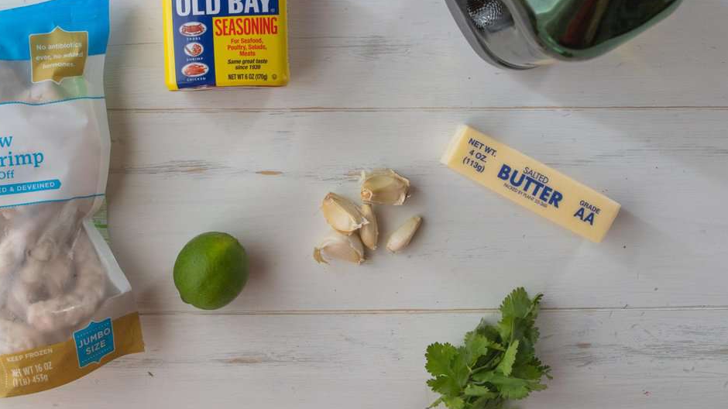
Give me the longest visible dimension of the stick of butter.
about 0.129 m
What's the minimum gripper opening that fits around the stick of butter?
about 0.033 m
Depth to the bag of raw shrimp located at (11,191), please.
about 0.526 m
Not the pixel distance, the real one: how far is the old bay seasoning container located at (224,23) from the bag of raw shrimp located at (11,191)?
about 0.183 m
